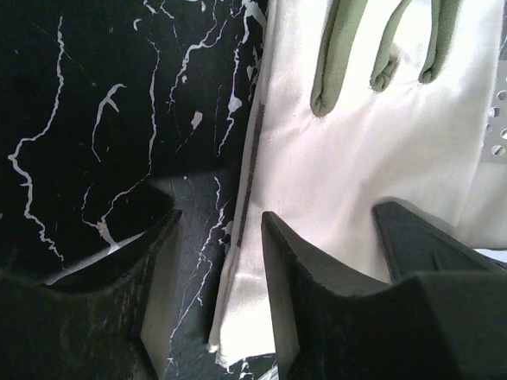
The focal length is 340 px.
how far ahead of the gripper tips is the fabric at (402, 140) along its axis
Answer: 2.1 in
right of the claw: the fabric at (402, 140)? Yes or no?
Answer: yes
